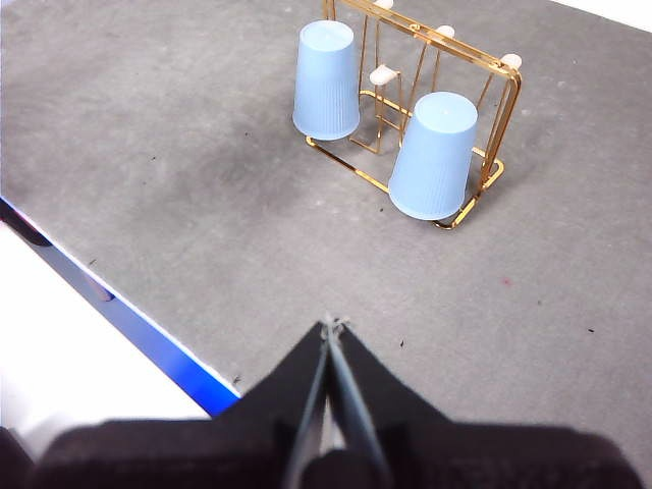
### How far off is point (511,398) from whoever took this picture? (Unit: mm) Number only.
419

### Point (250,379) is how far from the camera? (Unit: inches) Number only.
17.0

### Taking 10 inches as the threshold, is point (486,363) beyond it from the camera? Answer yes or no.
yes

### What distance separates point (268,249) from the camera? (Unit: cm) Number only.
50.8

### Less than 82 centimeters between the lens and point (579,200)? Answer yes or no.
yes

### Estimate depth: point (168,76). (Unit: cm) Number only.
66.6

